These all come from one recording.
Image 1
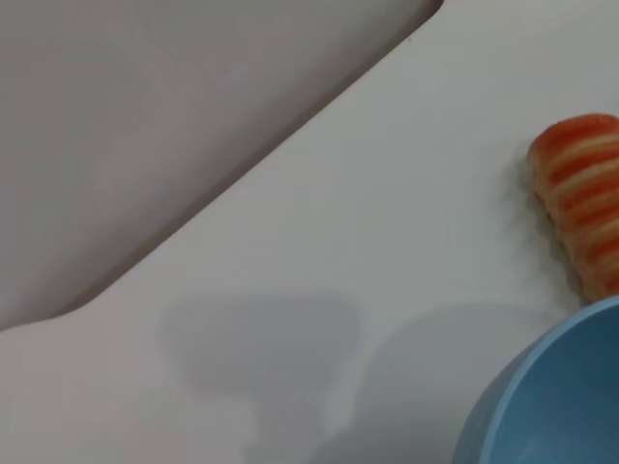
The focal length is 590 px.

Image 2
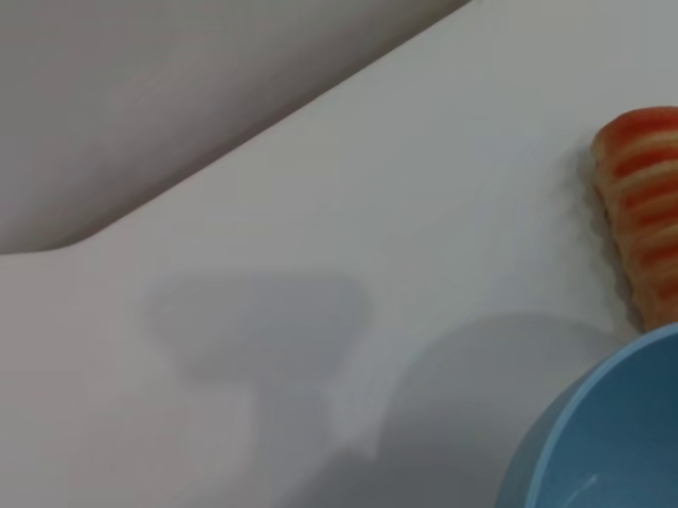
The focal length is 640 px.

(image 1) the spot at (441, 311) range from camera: 309 mm
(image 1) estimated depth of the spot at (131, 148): 314 mm
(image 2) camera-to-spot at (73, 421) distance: 280 mm
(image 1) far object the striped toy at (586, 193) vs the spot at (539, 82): The spot at (539, 82)
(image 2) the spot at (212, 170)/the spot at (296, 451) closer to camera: The spot at (296, 451)
